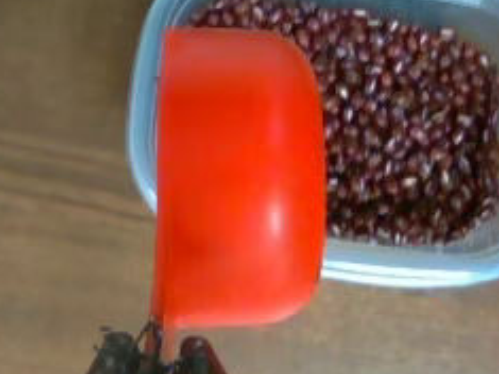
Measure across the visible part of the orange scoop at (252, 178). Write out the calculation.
True size ≈ 2.3 cm
Opposite edges: (157, 176), (323, 181)
Apparent size = √((323 − 157)² + (181 − 176)²) = 166 px
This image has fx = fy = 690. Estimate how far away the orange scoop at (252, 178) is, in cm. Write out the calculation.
Depth = focal length × true size ÷ apparent size = 690 × 2.3 ÷ 166 = 9.6 cm
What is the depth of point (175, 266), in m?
0.09
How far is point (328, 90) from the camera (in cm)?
27.6
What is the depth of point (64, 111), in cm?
32.9
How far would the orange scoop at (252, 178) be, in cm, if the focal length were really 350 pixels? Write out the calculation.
Depth = focal length × true size ÷ apparent size = 350 × 2.3 ÷ 166 = 4.8 cm
